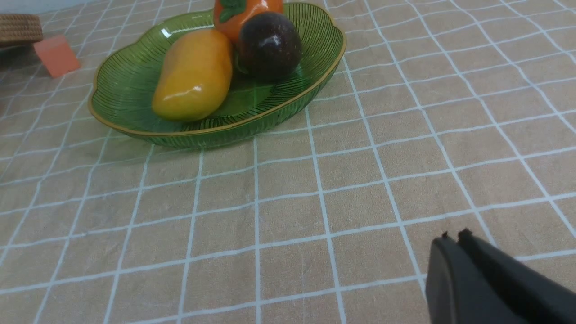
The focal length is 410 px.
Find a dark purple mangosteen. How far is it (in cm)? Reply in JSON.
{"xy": [269, 45], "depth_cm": 37.7}
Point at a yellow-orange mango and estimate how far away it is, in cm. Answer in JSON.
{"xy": [193, 74], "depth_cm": 36.0}
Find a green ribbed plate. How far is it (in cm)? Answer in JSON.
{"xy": [131, 81], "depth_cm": 44.3}
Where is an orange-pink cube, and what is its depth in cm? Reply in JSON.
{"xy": [56, 56], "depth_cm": 50.4}
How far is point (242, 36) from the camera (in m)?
0.388
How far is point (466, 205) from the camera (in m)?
0.271
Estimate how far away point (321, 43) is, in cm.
42.8
